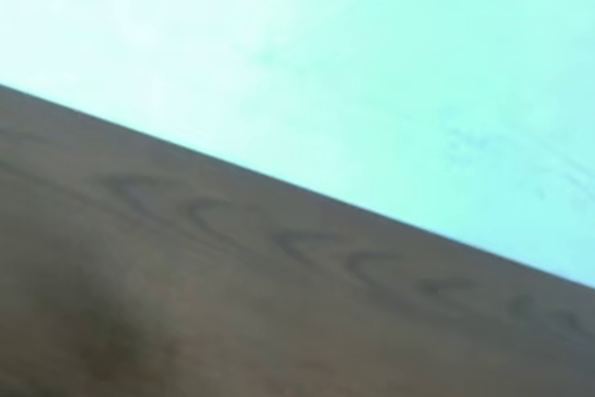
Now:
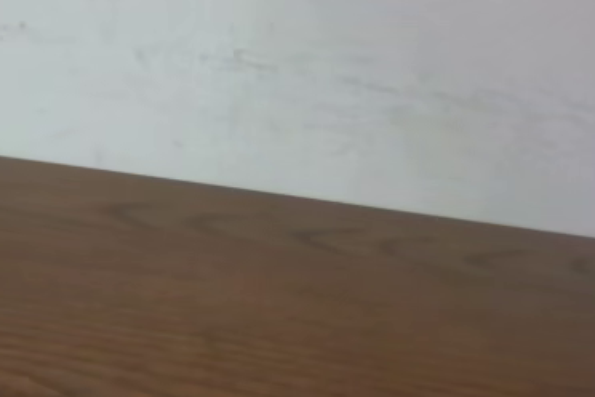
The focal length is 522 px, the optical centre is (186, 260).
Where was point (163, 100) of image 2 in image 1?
[186, 77]
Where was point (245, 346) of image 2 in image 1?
[198, 365]
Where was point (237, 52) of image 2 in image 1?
[269, 50]
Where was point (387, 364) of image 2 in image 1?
out of view
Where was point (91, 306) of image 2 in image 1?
[80, 305]
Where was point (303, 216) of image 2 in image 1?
[291, 213]
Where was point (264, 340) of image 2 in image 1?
[216, 359]
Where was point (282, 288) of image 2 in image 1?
[246, 303]
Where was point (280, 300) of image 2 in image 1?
[241, 316]
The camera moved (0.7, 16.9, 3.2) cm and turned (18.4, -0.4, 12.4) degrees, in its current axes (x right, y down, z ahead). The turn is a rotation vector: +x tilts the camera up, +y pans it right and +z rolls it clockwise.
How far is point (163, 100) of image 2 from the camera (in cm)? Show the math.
Match in image 1: (186, 77)
Lens distortion: small
With the camera's turn undone = (186, 77) rotated by (-18.4, 0.4, -12.4) degrees = (170, 254)
Parallax in y = 254 − 100 = 154 px
Pixels from centre = 254 − 260 = -6 px
Depth = (focal length × move down − pixels from centre × move ahead) ÷ parallax = (522 × 16.9 − (-6) × 3.2) ÷ 154 = (8821.8 − (-19.2)) ÷ 154 = 8841 ÷ 154 = 57.4 cm
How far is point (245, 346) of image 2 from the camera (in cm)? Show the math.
Match in image 1: (198, 365)
Lens distortion: small
With the camera's turn undone = (198, 365) rotated by (-18.4, 0.4, -12.4) degrees = (248, 551)
Parallax in y = 551 − 346 = 205 px
Pixels from centre = 551 − 260 = 291 px
Depth = (focal length × move down − pixels from centre × move ahead) ÷ parallax = (522 × 16.9 − 291 × 3.2) ÷ 205 = (8821.8 − 931.2) ÷ 205 = 7890.6 ÷ 205 = 38.5 cm
